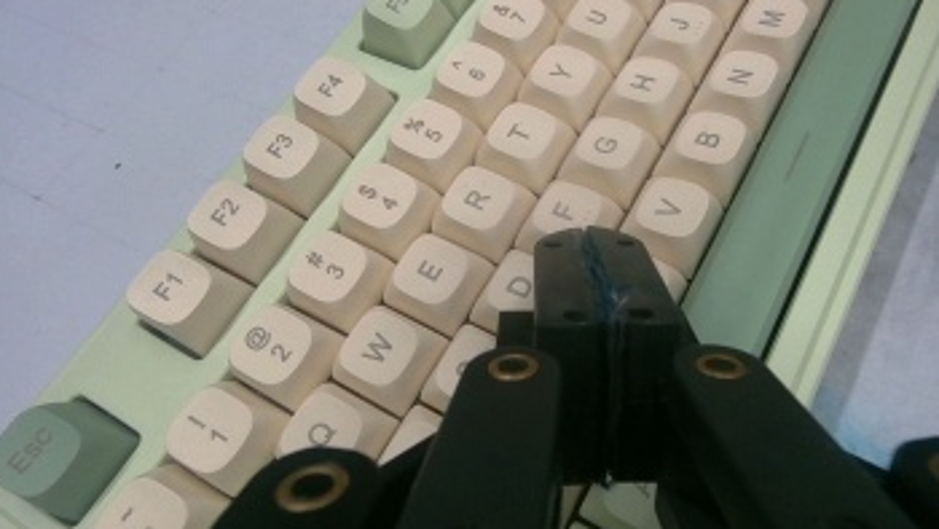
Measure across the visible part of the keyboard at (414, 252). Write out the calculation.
Actual size ≈ 20.1 cm
Endpoints: (70, 360), (935, 89)
Size in pixels = √((935 - 70)² + (360 - 89)²) = 906 px
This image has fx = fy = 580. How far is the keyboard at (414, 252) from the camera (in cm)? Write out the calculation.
Distance = focal length × actual size / size in pixels = 580 × 20.1 / 906 = 12.9 cm
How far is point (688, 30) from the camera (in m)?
0.135
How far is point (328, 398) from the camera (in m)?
0.110
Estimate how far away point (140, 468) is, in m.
0.114
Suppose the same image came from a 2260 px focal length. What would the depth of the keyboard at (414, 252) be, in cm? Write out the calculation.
Distance = focal length × actual size / size in pixels = 2260 × 20.1 / 906 = 50.1 cm
